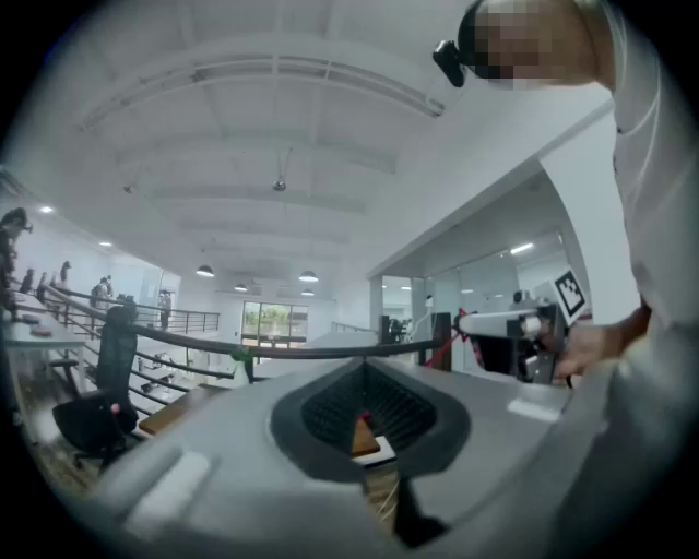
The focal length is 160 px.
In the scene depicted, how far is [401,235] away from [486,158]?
1.485m

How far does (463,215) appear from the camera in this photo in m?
1.370

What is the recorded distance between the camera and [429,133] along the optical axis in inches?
61.91

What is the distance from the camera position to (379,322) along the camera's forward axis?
2.869 m

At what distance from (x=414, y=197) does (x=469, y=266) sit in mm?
2352

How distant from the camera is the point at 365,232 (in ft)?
12.850

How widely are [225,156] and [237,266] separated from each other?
500.3cm

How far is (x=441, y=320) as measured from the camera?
152.3 cm

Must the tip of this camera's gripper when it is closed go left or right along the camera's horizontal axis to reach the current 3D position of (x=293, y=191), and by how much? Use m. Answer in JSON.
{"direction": "left", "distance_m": 1.356}

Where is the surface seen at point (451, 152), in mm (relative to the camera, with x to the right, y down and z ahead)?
(984, -1275, 1297)

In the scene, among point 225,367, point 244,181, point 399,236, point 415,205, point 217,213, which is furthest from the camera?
point 225,367

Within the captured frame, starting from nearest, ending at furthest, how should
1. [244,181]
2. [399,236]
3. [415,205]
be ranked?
[415,205] → [399,236] → [244,181]

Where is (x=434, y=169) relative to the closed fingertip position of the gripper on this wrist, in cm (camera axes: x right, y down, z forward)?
(89.6, -128.3, 147.4)

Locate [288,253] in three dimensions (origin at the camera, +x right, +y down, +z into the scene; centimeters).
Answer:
(-233.9, -82.9, 557.7)

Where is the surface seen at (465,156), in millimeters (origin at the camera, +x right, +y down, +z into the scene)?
(1012, -1104, 1136)

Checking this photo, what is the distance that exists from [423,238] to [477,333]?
198.1 centimetres

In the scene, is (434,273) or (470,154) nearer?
(470,154)

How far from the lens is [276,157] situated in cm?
235.2

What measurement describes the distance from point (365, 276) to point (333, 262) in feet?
9.636

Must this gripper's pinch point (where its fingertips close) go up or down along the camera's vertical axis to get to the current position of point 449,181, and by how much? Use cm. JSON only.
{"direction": "up", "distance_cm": 100.5}

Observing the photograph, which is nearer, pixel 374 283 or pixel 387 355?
pixel 387 355

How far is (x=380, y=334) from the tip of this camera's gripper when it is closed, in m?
2.890

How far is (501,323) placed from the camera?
15.1 centimetres

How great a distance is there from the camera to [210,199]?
2996 mm

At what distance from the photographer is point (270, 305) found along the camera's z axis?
6.428m

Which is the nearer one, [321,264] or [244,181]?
[244,181]

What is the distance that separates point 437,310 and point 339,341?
2878mm
